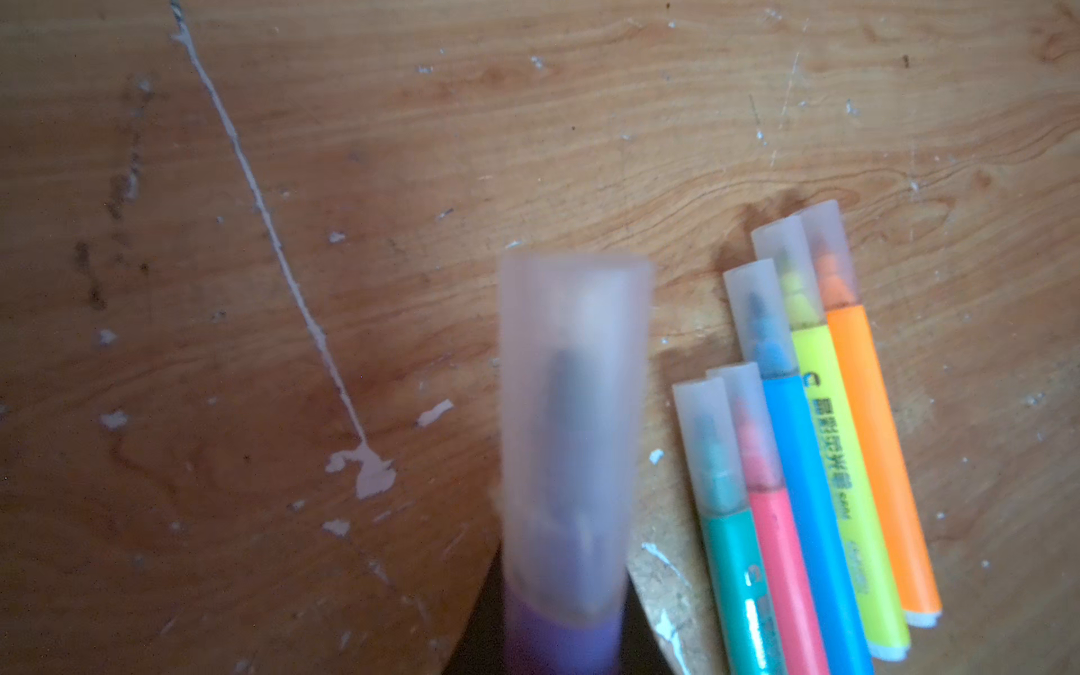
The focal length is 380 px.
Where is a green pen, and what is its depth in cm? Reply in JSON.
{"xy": [733, 552], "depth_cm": 10.7}
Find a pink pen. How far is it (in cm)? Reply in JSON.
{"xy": [774, 521], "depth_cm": 11.2}
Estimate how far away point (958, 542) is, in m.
0.145
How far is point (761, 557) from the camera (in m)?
0.109
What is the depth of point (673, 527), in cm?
11.8
